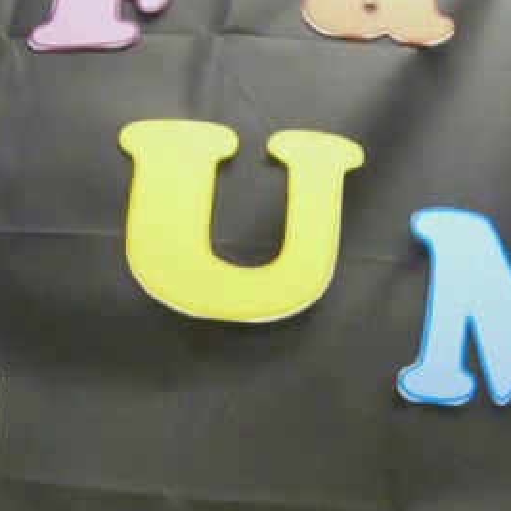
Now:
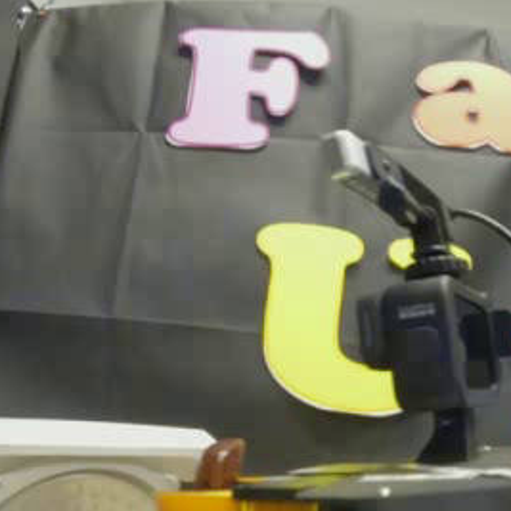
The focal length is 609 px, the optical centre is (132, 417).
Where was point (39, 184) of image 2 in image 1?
out of view
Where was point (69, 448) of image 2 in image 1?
out of view
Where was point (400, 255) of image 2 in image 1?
[282, 148]
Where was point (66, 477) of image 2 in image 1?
out of view
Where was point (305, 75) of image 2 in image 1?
out of view
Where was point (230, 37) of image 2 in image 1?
out of view
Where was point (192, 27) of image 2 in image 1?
out of view
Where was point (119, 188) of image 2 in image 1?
out of view
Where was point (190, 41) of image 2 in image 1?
out of view
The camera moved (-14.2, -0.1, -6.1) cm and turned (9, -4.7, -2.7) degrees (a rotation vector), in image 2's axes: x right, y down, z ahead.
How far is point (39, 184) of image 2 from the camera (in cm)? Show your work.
Same point in image 1: out of view, so can't triangulate
Depth by eye ≈ 108.5 cm
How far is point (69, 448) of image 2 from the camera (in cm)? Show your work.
Same point in image 1: out of view, so can't triangulate
Depth by eye ≈ 38.0 cm
